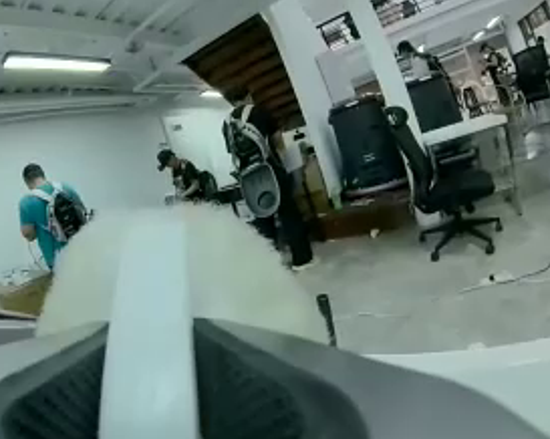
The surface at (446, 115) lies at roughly 299 cm from the camera.
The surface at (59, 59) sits 192 cm from the camera.
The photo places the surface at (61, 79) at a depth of 278 cm.
